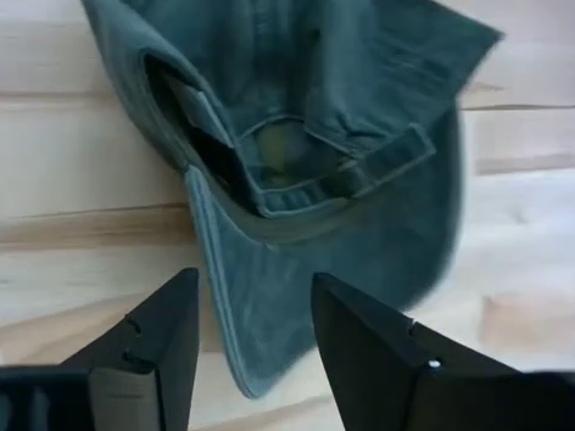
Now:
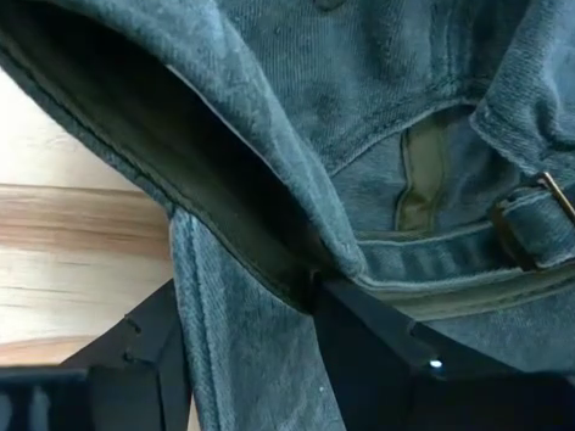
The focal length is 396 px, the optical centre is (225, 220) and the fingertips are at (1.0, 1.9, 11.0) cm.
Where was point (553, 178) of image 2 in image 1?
[356, 151]
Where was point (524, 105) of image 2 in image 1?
[331, 115]
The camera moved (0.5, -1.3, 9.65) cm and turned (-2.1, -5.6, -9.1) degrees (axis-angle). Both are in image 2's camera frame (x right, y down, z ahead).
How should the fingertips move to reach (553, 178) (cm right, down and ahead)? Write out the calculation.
In image 1: (356, 151)
Lens distortion: small
Without the rotation = (356, 151) rotated by (2.1, 5.6, 9.1) degrees = (412, 159)
Disparity in x = 412 − 553 = -141 px
Pixels from centre = 412 − 225 = 187 px
Depth = (focal length × move right − pixels from centre × move ahead) ÷ disparity = (396 × 0.5 − 187 × 9.65) ÷ (-141) = (198 − 1804.55) ÷ (-141) = -1606.55 ÷ (-141) = 11.4 cm
Right of the camera = (x − centre x) × depth ÷ focal length = (553 − 225) × 11.4 ÷ 396 = 9.4 cm
Down from the camera = (y − centre y) × depth ÷ focal length = (178 − 220) × 11.4 ÷ 396 = -1.2 cm
Offset = (right, down, depth) − fingertips = (9.4, -1.2, 11.4) − (1.0, 1.9, 11.0) = (8.4, -3.1, 0.4) cm
Is that point where the fingertips would close? no
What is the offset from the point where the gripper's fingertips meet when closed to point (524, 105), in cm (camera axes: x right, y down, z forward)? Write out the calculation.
In image 1: (331, 115)
Lens distortion: small
Without the rotation = (331, 115) rotated by (2.1, 5.6, 9.1) degrees = (392, 118)
Disparity in x = 392 − 524 = -132 px
Pixels from centre = 392 − 225 = 167 px
Depth = (focal length × move right − pixels from centre × move ahead) ÷ disparity = (396 × 0.5 − 167 × 9.65) ÷ (-132) = (198 − 1611.55) ÷ (-132) = -1413.55 ÷ (-132) = 10.7 cm
Right of the camera ≈ 8.2 cm
Down from the camera ≈ -3.2 cm
Offset = (right, down, depth) − fingertips = (8.2, -3.2, 10.7) − (1.0, 1.9, 11.0) = (7.2, -5.1, -0.3) cm
Is that point where the fingertips would close? no
